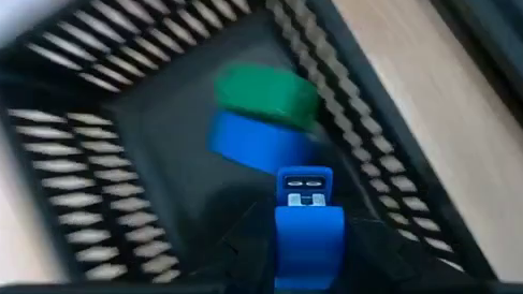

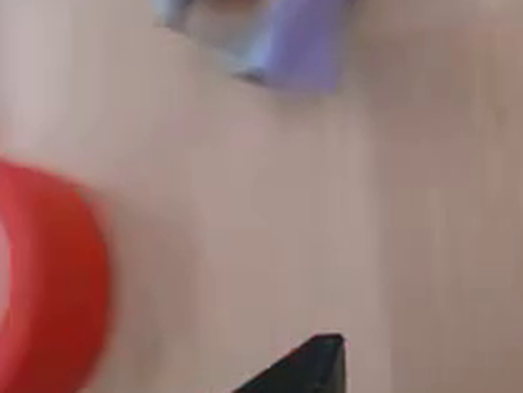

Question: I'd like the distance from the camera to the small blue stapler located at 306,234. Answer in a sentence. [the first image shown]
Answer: The camera sees the small blue stapler located at 306,234 at a depth of 8.1cm.

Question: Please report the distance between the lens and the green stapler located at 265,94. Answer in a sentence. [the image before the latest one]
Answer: The depth of the green stapler located at 265,94 is 12.8cm.

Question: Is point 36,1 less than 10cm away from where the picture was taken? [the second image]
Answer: No

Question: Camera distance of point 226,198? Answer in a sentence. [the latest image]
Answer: Point 226,198 has a depth from the camera of 18.2cm.

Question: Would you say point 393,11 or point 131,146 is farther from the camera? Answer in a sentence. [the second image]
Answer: Seen from the camera, of point 393,11 and point 131,146 the further one is point 131,146.

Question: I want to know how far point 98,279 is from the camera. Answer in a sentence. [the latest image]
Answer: The depth of point 98,279 is 18.9cm.

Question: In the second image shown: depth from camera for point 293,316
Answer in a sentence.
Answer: Along the camera's viewing axis, point 293,316 is 16.9cm out.

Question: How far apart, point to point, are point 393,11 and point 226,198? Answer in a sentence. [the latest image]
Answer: The actual distance between point 393,11 and point 226,198 is close to 5.4cm.

